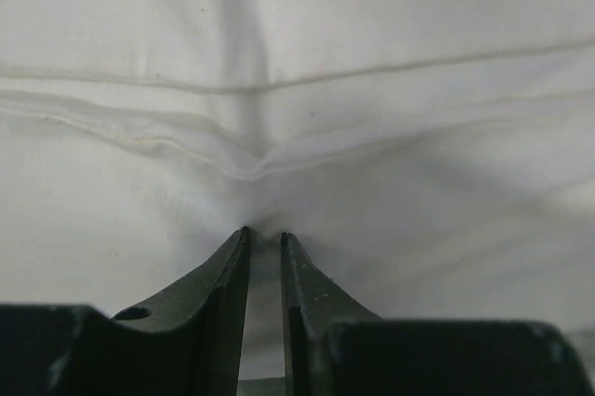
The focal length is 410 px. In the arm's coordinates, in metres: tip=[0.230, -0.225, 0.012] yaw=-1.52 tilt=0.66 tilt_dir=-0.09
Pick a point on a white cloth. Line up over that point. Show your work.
White cloth: pixel (398, 102)
Going straight down, the gripper lands at: (264, 236)
Error right in the picture ≈ 0.048 m
Error up in the picture ≈ 0.051 m
Picture right, in the arm's axes = (cos(yaw), sin(yaw)) = (cos(-1.52), sin(-1.52)) = (0.051, -0.999)
Picture up, in the arm's axes = (-sin(yaw), cos(yaw)) = (0.999, 0.051)
Move = error right × picture right + error up × picture up = 0.048 × (0.051, -0.999) + 0.051 × (0.999, 0.051) = (0.053, -0.045) m
New position = tip + move = (0.230, -0.225) + (0.053, -0.045) = (0.283, -0.270) m
Length of the move = √(0.053² + (-0.045)²) = 0.070 m
Lined up to begin with (within 0.02 m)? 0.070 ≥ 0.02, so no
